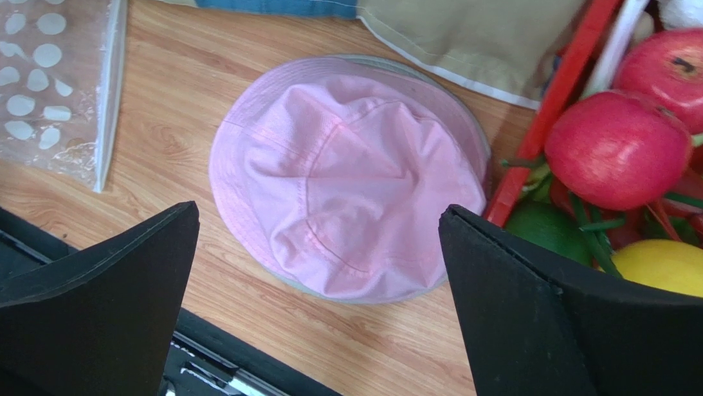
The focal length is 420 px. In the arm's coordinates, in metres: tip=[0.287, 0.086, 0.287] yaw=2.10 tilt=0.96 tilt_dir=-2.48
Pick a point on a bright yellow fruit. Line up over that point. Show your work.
Bright yellow fruit: pixel (667, 264)
Going straight down, the gripper lands at: (361, 200)
Offset right in the picture ≈ 0.183 m
Offset up in the picture ≈ -0.038 m
Picture right, in the arm's axes = (cos(yaw), sin(yaw)) = (cos(2.10), sin(2.10)) = (-0.505, 0.863)
Picture up, in the arm's axes = (-sin(yaw), cos(yaw)) = (-0.863, -0.505)
Move = offset right * picture right + offset up * picture up = 0.183 * (-0.505, 0.863) + (-0.038) * (-0.863, -0.505) = (-0.060, 0.177) m
Target = tip + move = (0.287, 0.086) + (-0.060, 0.177) = (0.227, 0.263) m
Length of the move = sqrt((-0.060)^2 + 0.177^2) = 0.187 m
Lined up before moving (within 0.02 m)? 0.187 >= 0.02, so no
